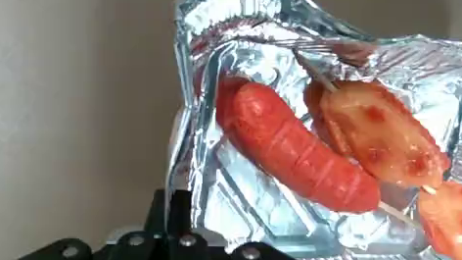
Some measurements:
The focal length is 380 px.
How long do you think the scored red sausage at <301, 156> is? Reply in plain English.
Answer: Based on the photo, the length of the scored red sausage at <301, 156> is estimated at 9.6 cm.
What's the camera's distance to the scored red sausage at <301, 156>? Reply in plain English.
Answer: The camera is separated from the scored red sausage at <301, 156> by 18.4 cm.
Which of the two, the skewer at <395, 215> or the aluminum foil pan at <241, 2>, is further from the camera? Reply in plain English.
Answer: Of the two, the skewer at <395, 215> and the aluminum foil pan at <241, 2>, the farther is the skewer.
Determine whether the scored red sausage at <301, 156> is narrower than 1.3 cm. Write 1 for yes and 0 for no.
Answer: 0
